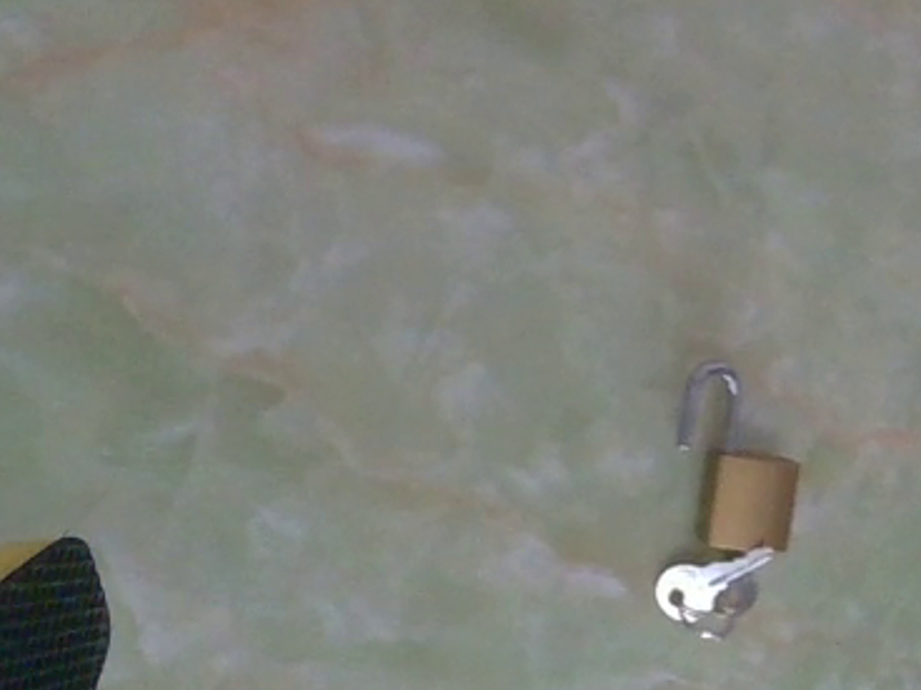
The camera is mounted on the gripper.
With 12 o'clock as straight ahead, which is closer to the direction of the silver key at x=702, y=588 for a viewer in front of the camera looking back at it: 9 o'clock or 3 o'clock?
9 o'clock
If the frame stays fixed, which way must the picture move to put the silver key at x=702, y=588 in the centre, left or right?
Left
